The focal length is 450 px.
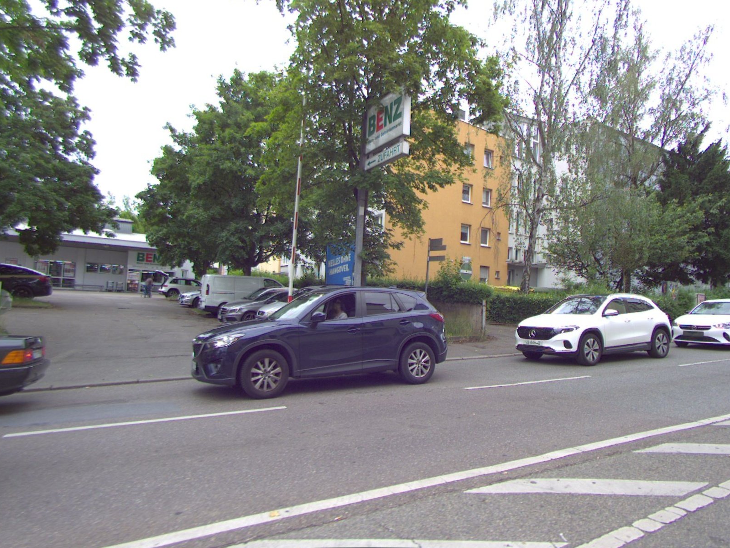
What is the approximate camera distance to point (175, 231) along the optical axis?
23927mm

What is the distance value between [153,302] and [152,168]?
783 cm

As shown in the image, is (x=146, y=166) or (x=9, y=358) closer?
(x=9, y=358)

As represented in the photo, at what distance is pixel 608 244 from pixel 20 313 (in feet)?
77.9

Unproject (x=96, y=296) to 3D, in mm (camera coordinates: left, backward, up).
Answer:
(15825, -26679, -1293)

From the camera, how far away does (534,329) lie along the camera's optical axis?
408 inches

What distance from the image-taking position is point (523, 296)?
18.1m

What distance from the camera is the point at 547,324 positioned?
10.2m

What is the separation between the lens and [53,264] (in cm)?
4521

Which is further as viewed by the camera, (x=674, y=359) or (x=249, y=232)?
(x=249, y=232)

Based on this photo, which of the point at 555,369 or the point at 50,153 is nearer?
the point at 555,369

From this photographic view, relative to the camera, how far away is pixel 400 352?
769 cm

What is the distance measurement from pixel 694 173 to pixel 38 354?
29939mm

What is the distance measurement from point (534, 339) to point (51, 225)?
2016 centimetres

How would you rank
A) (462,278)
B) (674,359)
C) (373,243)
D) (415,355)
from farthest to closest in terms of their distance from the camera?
(462,278), (373,243), (674,359), (415,355)

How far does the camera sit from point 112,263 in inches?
1923

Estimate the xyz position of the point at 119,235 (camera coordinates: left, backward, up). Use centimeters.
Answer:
(2316, -4283, 350)

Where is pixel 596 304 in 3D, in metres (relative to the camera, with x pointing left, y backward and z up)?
(-5.52, -10.64, -0.70)

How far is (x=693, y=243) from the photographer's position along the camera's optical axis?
22.8m

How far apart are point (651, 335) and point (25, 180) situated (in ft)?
72.6

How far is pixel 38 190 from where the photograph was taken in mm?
18057

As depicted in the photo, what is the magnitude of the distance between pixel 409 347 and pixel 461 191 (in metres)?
25.5

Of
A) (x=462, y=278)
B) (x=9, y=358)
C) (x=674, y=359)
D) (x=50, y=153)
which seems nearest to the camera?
(x=9, y=358)
